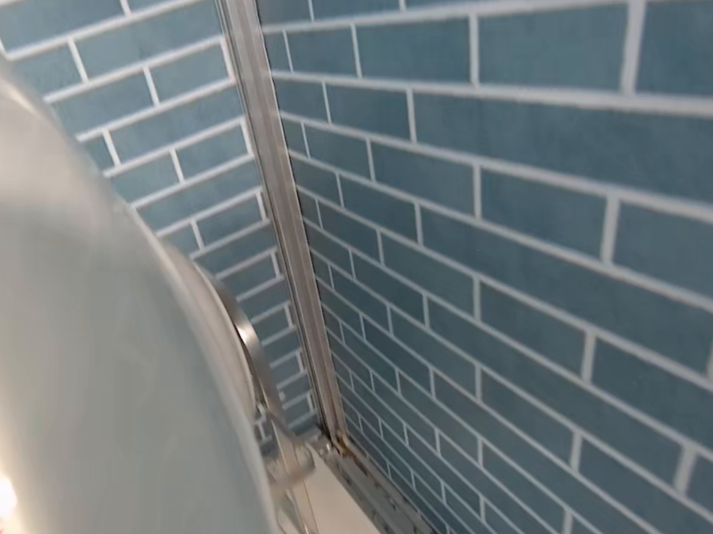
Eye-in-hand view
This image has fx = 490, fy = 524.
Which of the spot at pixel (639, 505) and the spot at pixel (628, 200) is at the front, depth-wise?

The spot at pixel (628, 200).

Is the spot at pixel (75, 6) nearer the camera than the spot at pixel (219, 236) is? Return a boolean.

True

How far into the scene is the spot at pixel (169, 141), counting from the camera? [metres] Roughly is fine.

Roughly 0.56 metres.

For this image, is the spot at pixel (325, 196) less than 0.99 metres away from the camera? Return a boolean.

True

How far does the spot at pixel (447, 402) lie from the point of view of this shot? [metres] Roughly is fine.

Roughly 0.51 metres.

